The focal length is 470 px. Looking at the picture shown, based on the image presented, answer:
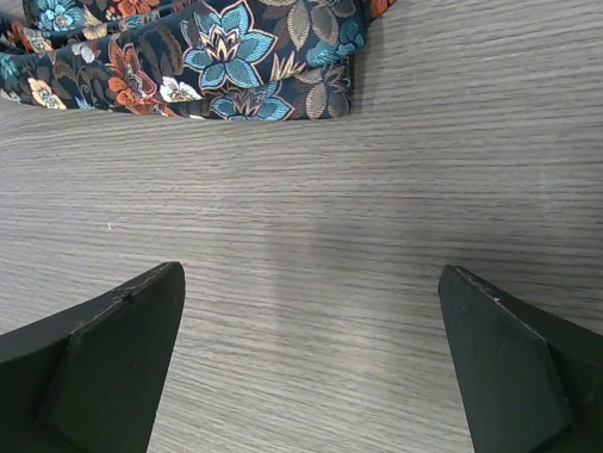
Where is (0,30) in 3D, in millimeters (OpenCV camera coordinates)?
(-170, -111, 267)

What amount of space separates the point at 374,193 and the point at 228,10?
0.254 ft

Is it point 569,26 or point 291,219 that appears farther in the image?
point 291,219

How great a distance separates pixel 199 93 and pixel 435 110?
0.086 meters

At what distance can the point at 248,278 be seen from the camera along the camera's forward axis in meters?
0.198

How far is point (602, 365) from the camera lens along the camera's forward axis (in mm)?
71

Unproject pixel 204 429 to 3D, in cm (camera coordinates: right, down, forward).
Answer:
(-4.5, 9.5, 22.0)

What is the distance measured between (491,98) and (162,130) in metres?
0.148

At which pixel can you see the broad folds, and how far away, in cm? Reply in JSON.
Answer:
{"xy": [222, 44], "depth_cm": 15.6}

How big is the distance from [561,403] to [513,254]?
0.070 metres

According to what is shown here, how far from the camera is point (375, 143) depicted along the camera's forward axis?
162mm

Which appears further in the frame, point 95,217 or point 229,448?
point 95,217

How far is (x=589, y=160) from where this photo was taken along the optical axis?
0.416ft

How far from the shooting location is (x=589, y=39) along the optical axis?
125 mm

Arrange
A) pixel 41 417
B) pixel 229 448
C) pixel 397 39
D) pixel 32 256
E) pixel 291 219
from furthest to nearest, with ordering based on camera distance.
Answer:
pixel 32 256 > pixel 229 448 > pixel 291 219 > pixel 397 39 > pixel 41 417

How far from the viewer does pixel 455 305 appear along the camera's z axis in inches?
5.39

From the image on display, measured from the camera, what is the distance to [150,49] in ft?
0.589

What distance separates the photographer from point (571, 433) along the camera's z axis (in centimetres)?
7.4
